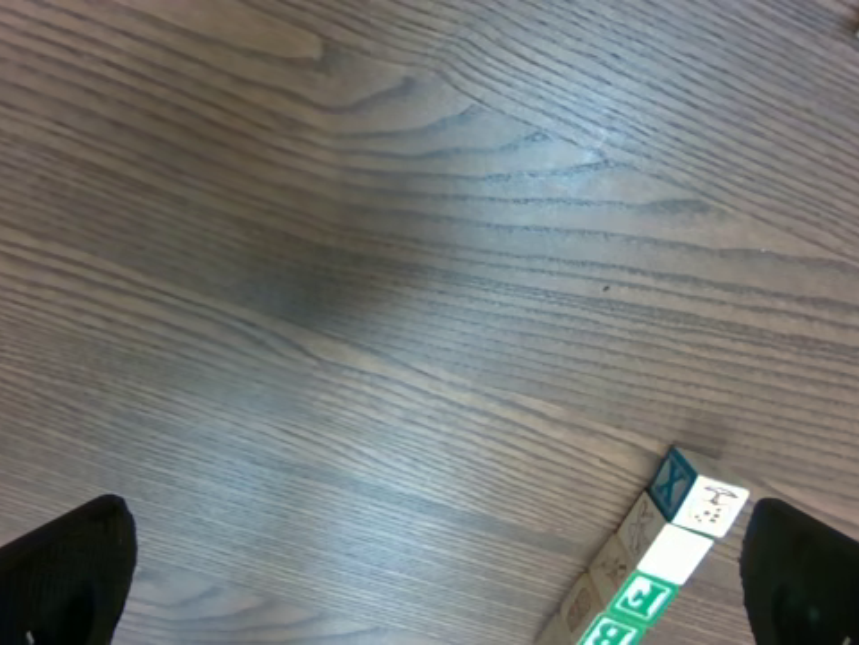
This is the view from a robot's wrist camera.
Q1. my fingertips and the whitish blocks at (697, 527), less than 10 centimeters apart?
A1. Nope

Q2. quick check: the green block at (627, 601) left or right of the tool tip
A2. Right

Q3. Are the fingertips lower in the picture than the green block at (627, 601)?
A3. Nope

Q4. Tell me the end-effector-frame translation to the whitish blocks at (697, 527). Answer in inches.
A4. Right 5.3 inches, down 5.8 inches, forward 5.7 inches

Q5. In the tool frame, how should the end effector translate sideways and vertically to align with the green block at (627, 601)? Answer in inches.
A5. Right 4.1 inches, down 7.5 inches

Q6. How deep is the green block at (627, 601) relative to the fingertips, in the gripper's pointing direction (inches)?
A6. 5.4 inches

